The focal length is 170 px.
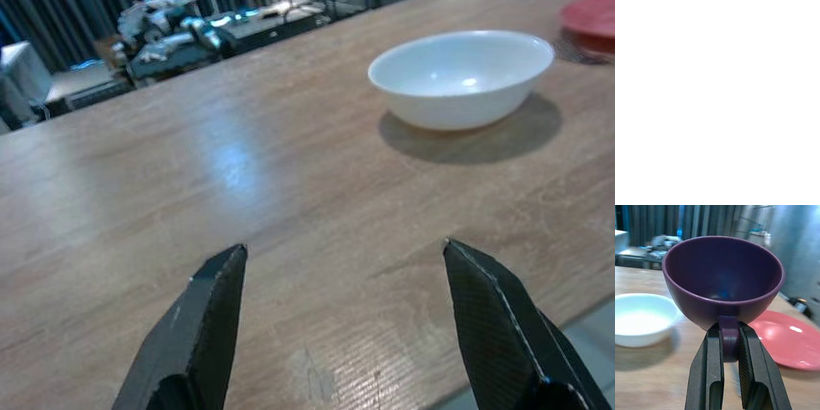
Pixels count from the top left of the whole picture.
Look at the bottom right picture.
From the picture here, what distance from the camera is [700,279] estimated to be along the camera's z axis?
0.18m

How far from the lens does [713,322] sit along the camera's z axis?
0.12 m

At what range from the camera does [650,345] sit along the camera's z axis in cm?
30.2

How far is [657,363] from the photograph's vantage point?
10.79 inches

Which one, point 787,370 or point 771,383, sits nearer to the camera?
point 771,383

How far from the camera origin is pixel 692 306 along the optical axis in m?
0.11

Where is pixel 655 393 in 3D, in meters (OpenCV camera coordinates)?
(-0.084, 0.115, 0.230)

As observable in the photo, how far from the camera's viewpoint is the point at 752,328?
0.09m

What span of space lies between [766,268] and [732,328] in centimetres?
7.5

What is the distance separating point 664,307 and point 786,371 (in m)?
0.27

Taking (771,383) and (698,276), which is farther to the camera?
(698,276)

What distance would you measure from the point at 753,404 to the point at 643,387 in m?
0.21

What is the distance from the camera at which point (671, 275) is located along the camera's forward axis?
0.14 m

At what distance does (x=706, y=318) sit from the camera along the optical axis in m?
0.12

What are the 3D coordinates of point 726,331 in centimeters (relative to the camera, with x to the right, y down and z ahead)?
(0.5, 1.3, 9.4)

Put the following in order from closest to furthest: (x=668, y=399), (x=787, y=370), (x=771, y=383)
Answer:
(x=771, y=383) < (x=668, y=399) < (x=787, y=370)

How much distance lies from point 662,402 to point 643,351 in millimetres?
101
